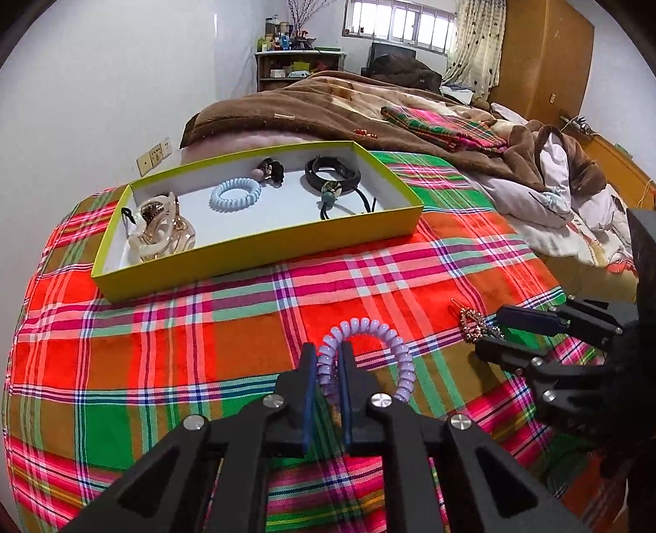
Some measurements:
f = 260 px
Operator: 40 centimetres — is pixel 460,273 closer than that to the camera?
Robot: yes
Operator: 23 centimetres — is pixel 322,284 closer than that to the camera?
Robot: yes
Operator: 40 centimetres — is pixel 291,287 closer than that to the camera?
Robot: yes
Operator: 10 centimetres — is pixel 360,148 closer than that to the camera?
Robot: no
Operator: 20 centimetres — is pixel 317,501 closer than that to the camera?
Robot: yes
